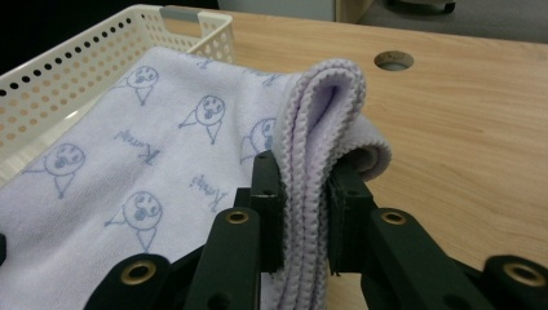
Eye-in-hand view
- pixel (x=494, y=61) depth estimate: 33.6 centimetres
- pixel (x=73, y=264) distance to camera: 10.9 centimetres
- Euclidean pixel (x=73, y=264)–pixel (x=471, y=118): 33.8 centimetres
- pixel (x=493, y=153) observed depth: 25.2 centimetres
- camera-to-pixel (x=471, y=118) distance: 28.3 centimetres
- direct distance pixel (x=493, y=153)–pixel (x=494, y=61): 15.5 centimetres
- pixel (x=500, y=286) ↔ pixel (x=542, y=216) distance: 22.4 centimetres
